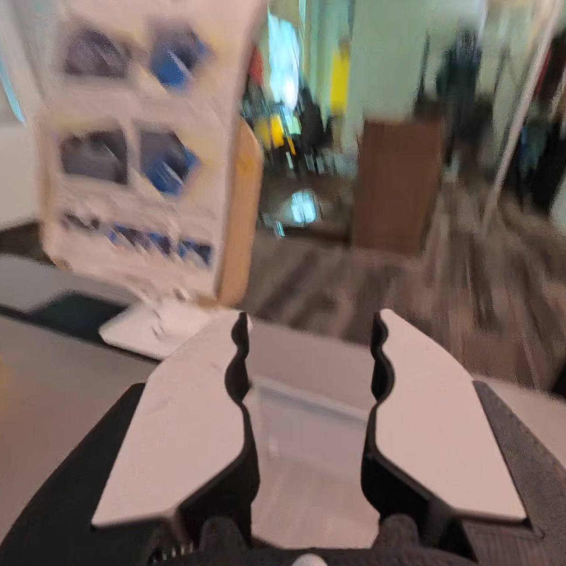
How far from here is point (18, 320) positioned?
67.0cm

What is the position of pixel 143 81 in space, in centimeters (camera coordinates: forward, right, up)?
(49.4, -16.5, 23.8)

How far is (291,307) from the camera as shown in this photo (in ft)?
6.992

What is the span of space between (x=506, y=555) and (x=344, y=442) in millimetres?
349

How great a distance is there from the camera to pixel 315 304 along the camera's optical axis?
85.33 inches

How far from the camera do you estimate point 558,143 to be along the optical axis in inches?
154.58

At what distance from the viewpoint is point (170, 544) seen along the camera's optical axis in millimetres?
59

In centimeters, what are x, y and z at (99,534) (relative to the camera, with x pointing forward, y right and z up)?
(5.7, -3.1, -4.3)

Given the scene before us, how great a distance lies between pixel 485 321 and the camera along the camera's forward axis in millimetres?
2013

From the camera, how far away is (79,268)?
545 millimetres

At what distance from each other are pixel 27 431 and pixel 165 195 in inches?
13.64

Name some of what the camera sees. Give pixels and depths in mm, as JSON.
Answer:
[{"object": "standing board", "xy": [150, 129], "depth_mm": 493}]

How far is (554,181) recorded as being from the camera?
404.9 cm

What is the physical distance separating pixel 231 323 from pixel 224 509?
0.062 m
